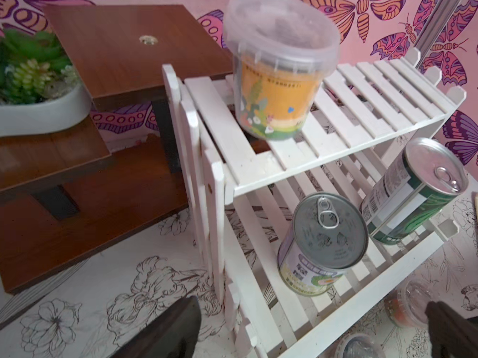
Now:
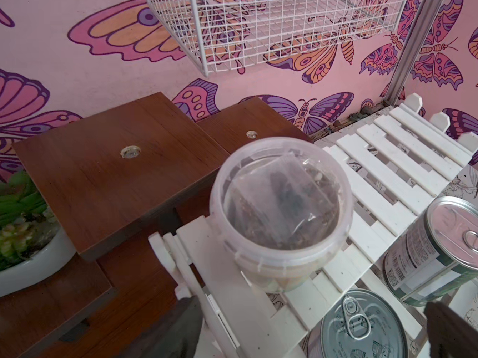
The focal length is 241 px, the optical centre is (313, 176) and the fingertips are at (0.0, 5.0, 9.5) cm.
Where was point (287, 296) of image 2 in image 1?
[272, 144]
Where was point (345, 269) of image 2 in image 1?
[325, 142]
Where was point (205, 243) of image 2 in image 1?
[207, 94]
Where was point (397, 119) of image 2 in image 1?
[395, 68]
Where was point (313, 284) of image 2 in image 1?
[296, 144]
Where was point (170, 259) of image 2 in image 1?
[178, 93]
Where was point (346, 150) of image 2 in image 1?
[345, 75]
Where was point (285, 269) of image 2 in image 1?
[277, 67]
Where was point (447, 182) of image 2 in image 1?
[429, 121]
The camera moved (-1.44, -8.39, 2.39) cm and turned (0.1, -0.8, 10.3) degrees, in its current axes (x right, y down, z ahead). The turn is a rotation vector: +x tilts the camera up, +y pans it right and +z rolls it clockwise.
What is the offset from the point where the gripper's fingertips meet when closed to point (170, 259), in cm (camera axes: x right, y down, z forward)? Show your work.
Match in image 1: (178, 93)
Lens distortion: small, but non-square pixels can throw off triangulation
Estimated depth ≈ 14.5 cm
Right of the camera ≈ -8.6 cm
Down from the camera ≈ 4.7 cm
Offset = (right, down, depth) - fingertips = (-8.6, 4.7, 14.5) - (0.0, 5.0, 9.5) = (-8.6, -0.3, 5.0) cm
Between the fingers? no
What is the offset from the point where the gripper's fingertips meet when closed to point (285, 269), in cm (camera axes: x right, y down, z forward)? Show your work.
Match in image 1: (277, 67)
Lens distortion: small
With the camera's turn undone = (277, 67) rotated by (-0.1, 0.8, -10.3) degrees = (262, 76)
Shift in y = 76 - 269 = -193 px
Pixels from centre = 76 - 176 = -100 px
Depth = (focal length · move down - pixels from centre · move ahead) / shift = (241 · (-8.39) - (-100) · 2.39) / (-193) = (-2021.99 - (-239)) / (-193) = -1782.99 / (-193) = 9.2 cm
Right of the camera ≈ -1.1 cm
Down from the camera ≈ 3.3 cm
Offset = (right, down, depth) - fingertips = (-1.1, 3.3, 9.2) - (0.0, 5.0, 9.5) = (-1.1, -1.7, -0.3) cm
Between the fingers? maybe
